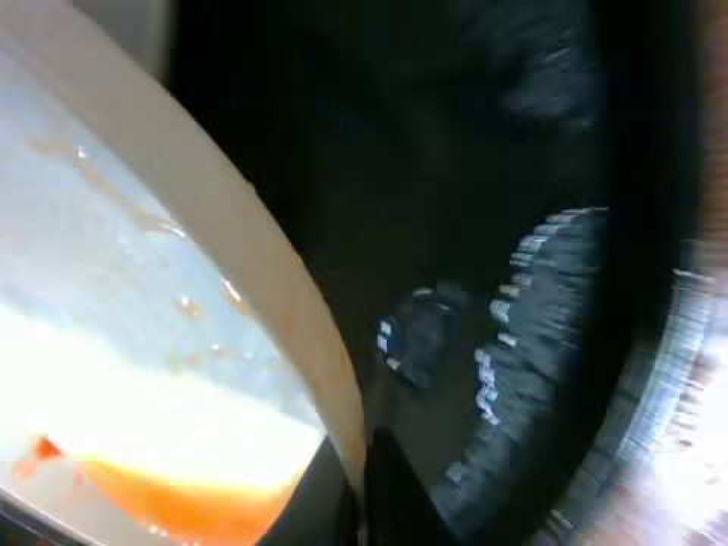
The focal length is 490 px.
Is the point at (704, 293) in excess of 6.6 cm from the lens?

yes

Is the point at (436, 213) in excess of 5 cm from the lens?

yes

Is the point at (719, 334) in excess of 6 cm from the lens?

yes

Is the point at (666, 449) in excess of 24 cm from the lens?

no

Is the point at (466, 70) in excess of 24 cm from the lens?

no

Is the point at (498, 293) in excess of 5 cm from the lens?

yes

